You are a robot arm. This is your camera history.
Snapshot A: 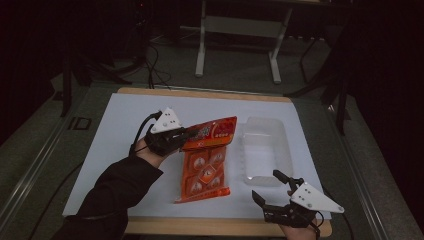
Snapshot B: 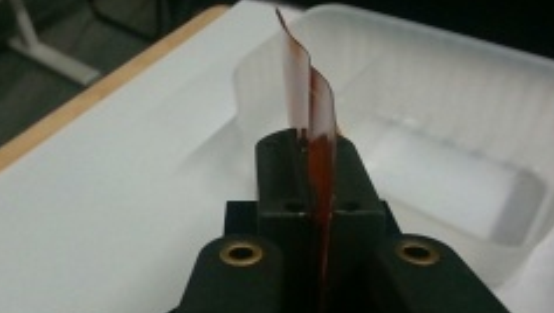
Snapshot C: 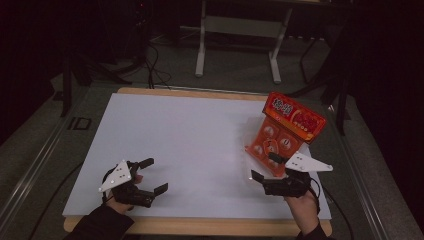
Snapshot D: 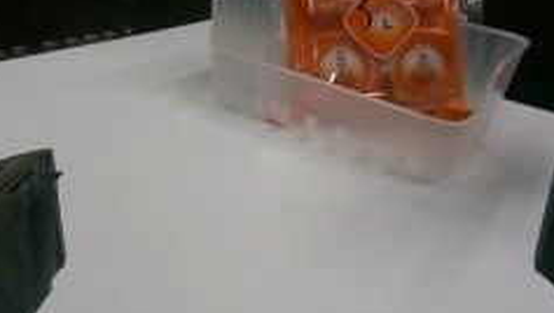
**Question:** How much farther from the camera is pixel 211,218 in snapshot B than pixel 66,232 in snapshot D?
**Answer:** 5.1 inches.

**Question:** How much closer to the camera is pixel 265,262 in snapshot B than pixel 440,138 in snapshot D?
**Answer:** 10.7 inches.

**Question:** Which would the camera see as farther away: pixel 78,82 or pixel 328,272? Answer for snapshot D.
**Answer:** Pixel 78,82.

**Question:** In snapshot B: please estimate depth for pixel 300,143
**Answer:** 4.4 inches.

